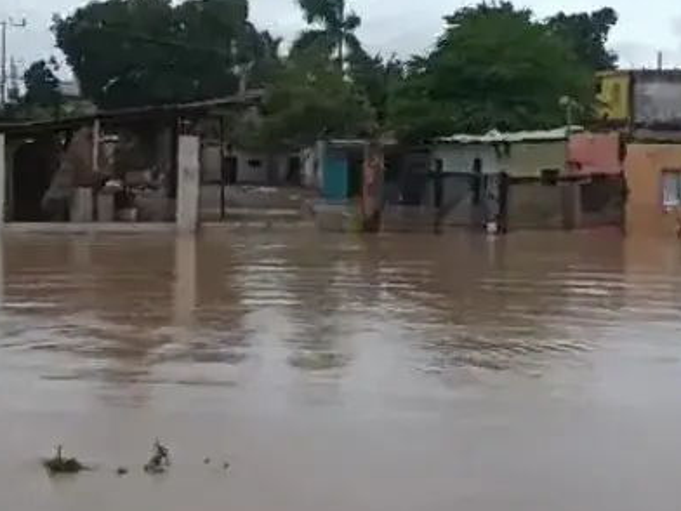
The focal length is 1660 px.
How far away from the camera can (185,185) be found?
33926mm

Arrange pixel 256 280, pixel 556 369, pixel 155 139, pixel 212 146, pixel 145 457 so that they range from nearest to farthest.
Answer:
pixel 145 457 → pixel 556 369 → pixel 256 280 → pixel 155 139 → pixel 212 146

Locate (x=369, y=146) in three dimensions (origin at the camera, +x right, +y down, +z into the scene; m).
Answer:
(0.73, -2.75, 42.03)

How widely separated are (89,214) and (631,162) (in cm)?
1196

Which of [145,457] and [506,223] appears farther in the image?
[506,223]

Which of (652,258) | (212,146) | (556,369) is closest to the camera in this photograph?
(556,369)

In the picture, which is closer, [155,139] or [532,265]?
[532,265]

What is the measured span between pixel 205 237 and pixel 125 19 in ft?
118

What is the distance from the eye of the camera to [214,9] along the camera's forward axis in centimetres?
6799

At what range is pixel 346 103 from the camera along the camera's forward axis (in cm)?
5936

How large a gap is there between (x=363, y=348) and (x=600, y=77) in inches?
1810

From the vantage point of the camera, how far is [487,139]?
4150cm

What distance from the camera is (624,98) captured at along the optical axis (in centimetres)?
5776

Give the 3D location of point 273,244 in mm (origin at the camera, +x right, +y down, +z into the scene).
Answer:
(-1223, -212, 30653)

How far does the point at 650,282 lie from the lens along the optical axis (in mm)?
22753

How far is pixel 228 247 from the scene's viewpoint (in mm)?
29535

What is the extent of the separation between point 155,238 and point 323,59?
122 feet

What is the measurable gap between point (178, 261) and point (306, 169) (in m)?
39.6

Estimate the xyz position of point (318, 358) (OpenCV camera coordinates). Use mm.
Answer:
(-179, 865, 14022)

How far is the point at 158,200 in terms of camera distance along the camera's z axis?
38.9 meters

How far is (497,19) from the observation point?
162ft

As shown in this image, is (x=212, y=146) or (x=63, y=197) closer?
(x=63, y=197)

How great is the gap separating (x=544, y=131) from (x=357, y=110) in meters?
17.5
